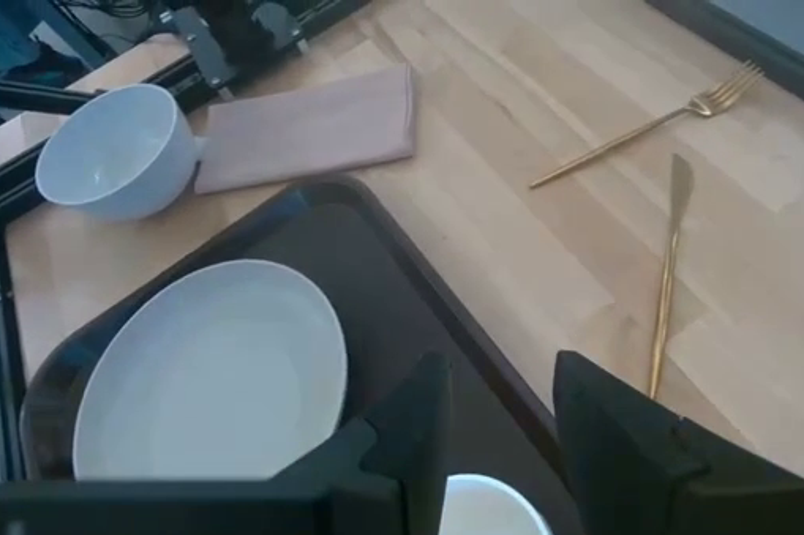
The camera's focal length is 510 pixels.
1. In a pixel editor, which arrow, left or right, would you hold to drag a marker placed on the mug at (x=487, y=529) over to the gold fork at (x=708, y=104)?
right
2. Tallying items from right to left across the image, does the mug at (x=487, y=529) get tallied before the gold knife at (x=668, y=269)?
no
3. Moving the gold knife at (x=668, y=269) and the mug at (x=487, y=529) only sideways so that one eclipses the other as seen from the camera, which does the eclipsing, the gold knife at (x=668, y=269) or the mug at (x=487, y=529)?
the mug
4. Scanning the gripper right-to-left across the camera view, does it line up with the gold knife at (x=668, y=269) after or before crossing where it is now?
before
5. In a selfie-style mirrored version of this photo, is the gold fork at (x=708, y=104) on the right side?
no
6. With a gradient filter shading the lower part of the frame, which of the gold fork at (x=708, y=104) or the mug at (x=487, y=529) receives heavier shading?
the mug
